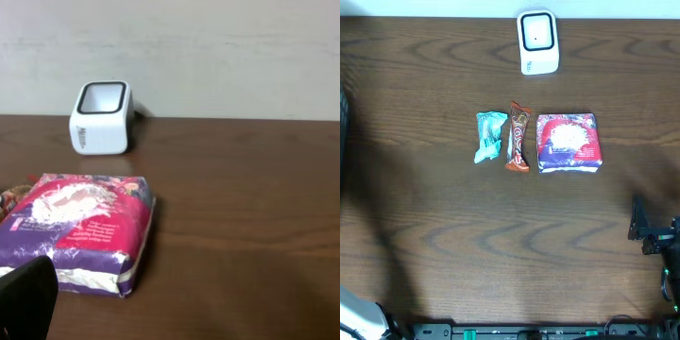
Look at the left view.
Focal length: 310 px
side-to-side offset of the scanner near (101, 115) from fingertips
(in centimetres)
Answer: Something like 15.9 cm to the left.
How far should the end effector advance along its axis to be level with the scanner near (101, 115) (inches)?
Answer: Around 15.2 in forward.
